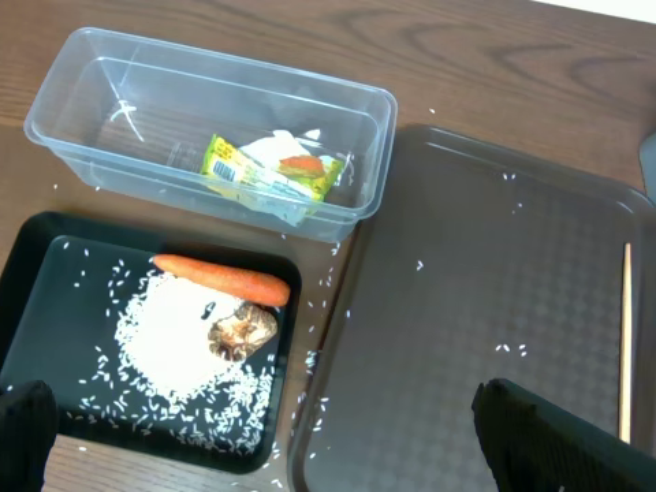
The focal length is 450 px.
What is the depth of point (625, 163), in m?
0.493
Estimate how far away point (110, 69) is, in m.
0.460
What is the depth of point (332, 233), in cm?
42.7
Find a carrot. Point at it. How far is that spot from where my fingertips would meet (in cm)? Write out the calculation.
Where the fingertips would meet: pixel (263, 403), depth ~ 9.5 cm
Carrot: pixel (254, 286), depth ~ 41.2 cm
Forward = object depth - fingertip depth = 41.2 - 9.5 = 31.7 cm
Right of the fingertips ~ -1.2 cm
Down from the fingertips ~ 0.3 cm
Straight-line distance = sqrt(forward**2 + right**2 + down**2) = sqrt(31.7**2 + (-1.2)**2 + 0.3**2) = 31.7 cm
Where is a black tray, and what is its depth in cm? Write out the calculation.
Pixel: (44, 327)
Opposite edges: (108, 443), (155, 232)
Size in the image = sqrt((155 - 108)**2 + (443 - 232)**2) = 216 px
Actual size ~ 19.7 cm
Depth = focal length * actual size / size in the image = 450 * 19.7 / 216 = 41.0 cm
